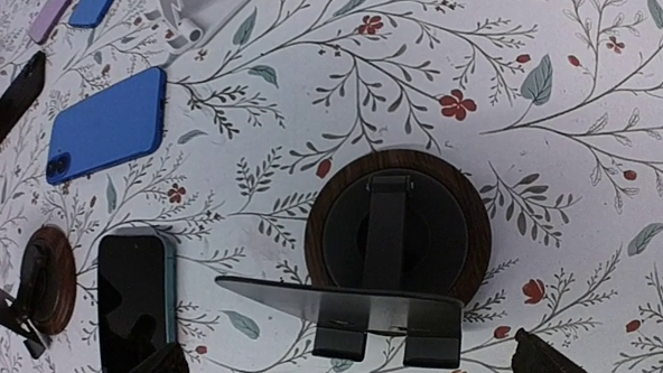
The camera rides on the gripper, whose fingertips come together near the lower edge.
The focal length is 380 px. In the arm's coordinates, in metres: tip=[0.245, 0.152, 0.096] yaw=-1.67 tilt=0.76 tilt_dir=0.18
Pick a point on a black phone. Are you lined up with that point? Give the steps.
Black phone: pixel (137, 262)
Where the gripper would land if lowered vertically: (388, 333)
Error right in the image ≈ -0.161 m
Error up in the image ≈ 0.031 m
Image right, in the arm's axes = (cos(yaw), sin(yaw)) = (cos(-1.67), sin(-1.67)) = (-0.099, -0.995)
Image up, in the arm's axes = (-sin(yaw), cos(yaw)) = (0.995, -0.099)
Move = error right · image right + error up · image up = -0.161 · (-0.099, -0.995) + 0.031 · (0.995, -0.099) = (0.047, 0.157) m
Goal = tip + move = (0.245, 0.152) + (0.047, 0.157) = (0.292, 0.309) m
Length of the move = √(0.047² + 0.157²) = 0.164 m
Lined up (within 0.02 m)? 0.164 ≥ 0.02, so no
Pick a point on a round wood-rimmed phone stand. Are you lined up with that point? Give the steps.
Round wood-rimmed phone stand: pixel (448, 233)
Where the gripper would land if lowered vertically: (388, 333)
Error right in the image ≈ 0.027 m
Error up in the image ≈ 0.043 m
Image right, in the arm's axes = (cos(yaw), sin(yaw)) = (cos(-1.67), sin(-1.67)) = (-0.099, -0.995)
Image up, in the arm's axes = (-sin(yaw), cos(yaw)) = (0.995, -0.099)
Move = error right · image right + error up · image up = 0.027 · (-0.099, -0.995) + 0.043 · (0.995, -0.099) = (0.040, -0.031) m
Goal = tip + move = (0.245, 0.152) + (0.040, -0.031) = (0.285, 0.121) m
Length of the move = √(0.040² + (-0.031)²) = 0.051 m
Lined up (within 0.02 m)? 0.051 ≥ 0.02, so no
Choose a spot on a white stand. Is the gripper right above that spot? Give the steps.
White stand: pixel (196, 15)
Where the gripper would land if lowered vertically: (388, 333)
Error right in the image ≈ -0.132 m
Error up in the image ≈ 0.209 m
Image right, in the arm's axes = (cos(yaw), sin(yaw)) = (cos(-1.67), sin(-1.67)) = (-0.099, -0.995)
Image up, in the arm's axes = (-sin(yaw), cos(yaw)) = (0.995, -0.099)
Move = error right · image right + error up · image up = -0.132 · (-0.099, -0.995) + 0.209 · (0.995, -0.099) = (0.221, 0.111) m
Goal = tip + move = (0.245, 0.152) + (0.221, 0.111) = (0.466, 0.263) m
Length of the move = √(0.221² + 0.111²) = 0.247 m
Lined up (within 0.02 m)? 0.247 ≥ 0.02, so no
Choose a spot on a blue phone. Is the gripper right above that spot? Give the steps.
Blue phone: pixel (112, 128)
Where the gripper would land if lowered vertically: (388, 333)
Error right in the image ≈ -0.208 m
Error up in the image ≈ 0.132 m
Image right, in the arm's axes = (cos(yaw), sin(yaw)) = (cos(-1.67), sin(-1.67)) = (-0.099, -0.995)
Image up, in the arm's axes = (-sin(yaw), cos(yaw)) = (0.995, -0.099)
Move = error right · image right + error up · image up = -0.208 · (-0.099, -0.995) + 0.132 · (0.995, -0.099) = (0.152, 0.194) m
Goal = tip + move = (0.245, 0.152) + (0.152, 0.194) = (0.397, 0.346) m
Length of the move = √(0.152² + 0.194²) = 0.246 m
Lined up (within 0.02 m)? 0.246 ≥ 0.02, so no
